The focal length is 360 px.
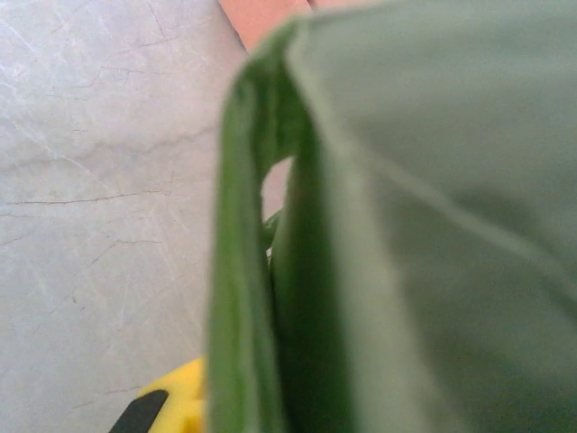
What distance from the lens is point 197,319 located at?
105mm

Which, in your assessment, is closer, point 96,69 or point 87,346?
point 87,346

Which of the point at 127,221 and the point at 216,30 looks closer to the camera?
the point at 127,221

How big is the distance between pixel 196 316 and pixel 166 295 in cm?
1.1

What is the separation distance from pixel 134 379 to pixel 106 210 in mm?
50

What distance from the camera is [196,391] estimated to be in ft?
0.207

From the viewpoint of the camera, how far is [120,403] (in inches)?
3.78

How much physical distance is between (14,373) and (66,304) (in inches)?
0.81

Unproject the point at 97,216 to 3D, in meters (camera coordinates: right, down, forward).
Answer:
(-0.056, 0.000, 0.107)

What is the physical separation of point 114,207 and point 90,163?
16 millimetres

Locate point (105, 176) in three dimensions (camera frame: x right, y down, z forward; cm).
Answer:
(-5.6, -1.3, 11.1)

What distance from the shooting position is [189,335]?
0.340ft

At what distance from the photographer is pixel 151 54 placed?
0.124 metres

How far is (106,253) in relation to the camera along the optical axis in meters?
0.105

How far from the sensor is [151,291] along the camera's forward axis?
0.105 meters

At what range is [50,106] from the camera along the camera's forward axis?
113 mm
